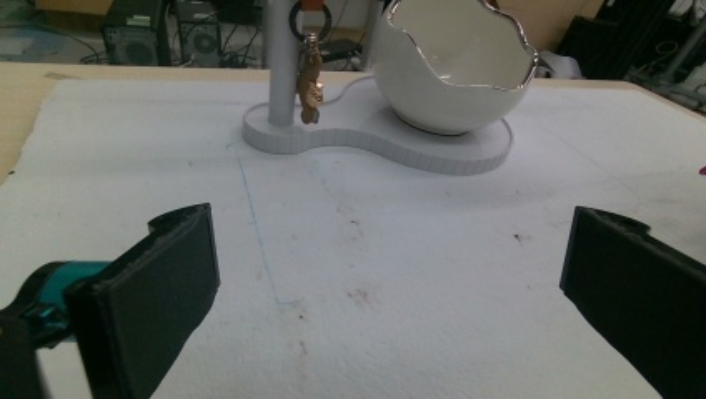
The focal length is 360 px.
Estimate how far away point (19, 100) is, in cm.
30.3
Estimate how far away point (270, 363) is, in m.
0.156
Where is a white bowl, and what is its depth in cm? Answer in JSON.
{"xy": [455, 57], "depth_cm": 34.9}
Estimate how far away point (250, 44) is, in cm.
207.0
